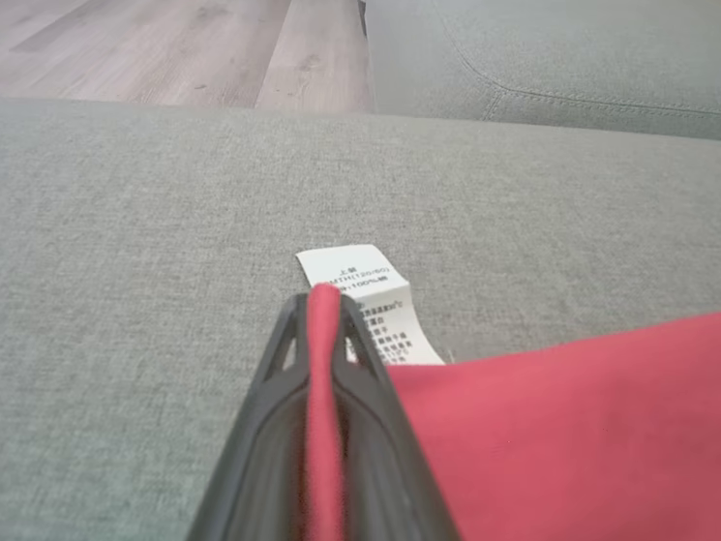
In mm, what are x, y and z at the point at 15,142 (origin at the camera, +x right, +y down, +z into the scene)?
(-158, -59, 201)

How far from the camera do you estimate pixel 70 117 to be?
22.6 centimetres

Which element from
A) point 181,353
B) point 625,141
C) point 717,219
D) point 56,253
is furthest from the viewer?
point 625,141

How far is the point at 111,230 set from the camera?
155 mm

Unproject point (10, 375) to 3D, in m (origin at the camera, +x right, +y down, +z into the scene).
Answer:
(-0.087, 0.026, 0.110)

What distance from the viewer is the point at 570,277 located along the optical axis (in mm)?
157

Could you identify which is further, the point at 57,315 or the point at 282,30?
the point at 282,30

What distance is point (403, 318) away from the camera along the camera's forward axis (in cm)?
13.4

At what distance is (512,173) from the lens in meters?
0.212

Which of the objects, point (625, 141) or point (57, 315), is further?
point (625, 141)

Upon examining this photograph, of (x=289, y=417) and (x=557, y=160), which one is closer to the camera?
(x=289, y=417)

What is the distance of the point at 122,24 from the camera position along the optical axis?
142.8 cm

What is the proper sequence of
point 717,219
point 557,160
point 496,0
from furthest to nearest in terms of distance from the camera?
1. point 496,0
2. point 557,160
3. point 717,219

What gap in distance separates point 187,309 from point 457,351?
7.6cm

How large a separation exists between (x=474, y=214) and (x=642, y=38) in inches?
16.94

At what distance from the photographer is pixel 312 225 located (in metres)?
0.166

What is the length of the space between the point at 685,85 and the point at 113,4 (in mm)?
1787

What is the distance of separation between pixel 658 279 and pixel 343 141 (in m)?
0.137

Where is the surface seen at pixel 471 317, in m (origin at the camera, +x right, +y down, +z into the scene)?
(0.032, 0.014, 0.139)

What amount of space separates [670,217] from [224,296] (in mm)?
173

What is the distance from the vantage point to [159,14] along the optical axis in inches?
60.43

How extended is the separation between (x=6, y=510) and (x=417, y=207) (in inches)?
5.89

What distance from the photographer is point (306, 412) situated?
75 mm
